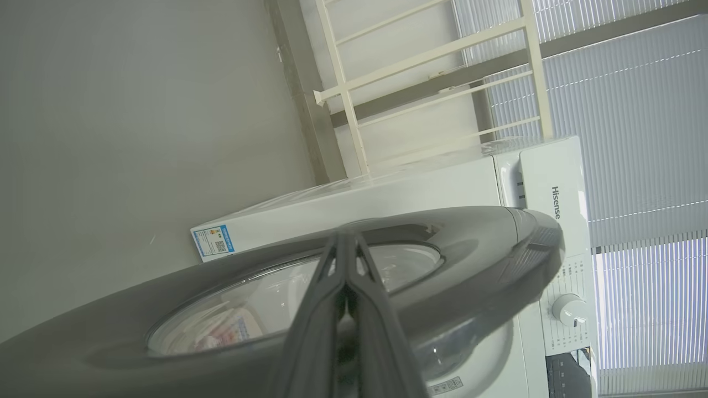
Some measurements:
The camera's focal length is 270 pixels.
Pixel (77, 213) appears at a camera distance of 50.0 cm.
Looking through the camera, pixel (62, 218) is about 47.7 cm away.
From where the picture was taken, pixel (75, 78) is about 52.8 cm away.
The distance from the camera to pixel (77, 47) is 53.6 cm.
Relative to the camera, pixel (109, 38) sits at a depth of 60.7 cm.
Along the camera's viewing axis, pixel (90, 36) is 56.4 cm out.
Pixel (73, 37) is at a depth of 53.0 cm.
